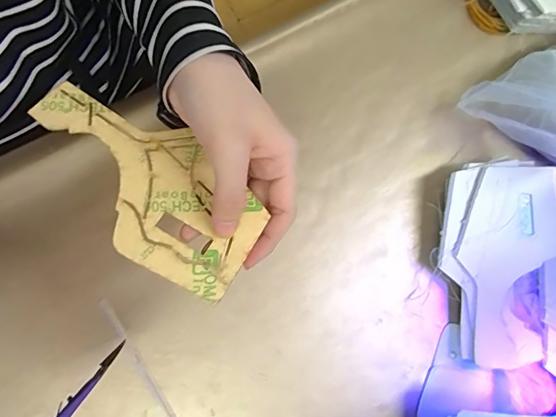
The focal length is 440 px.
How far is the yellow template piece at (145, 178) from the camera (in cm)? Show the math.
Endpoints: (52, 89), (236, 276)
Real span ≈ 16.4 cm
Span in the image = √((236 − 52)² + (276 − 89)²) = 262 px
Depth = focal length × real span / span in the image = 440 × 16.4 / 262 = 27.5 cm
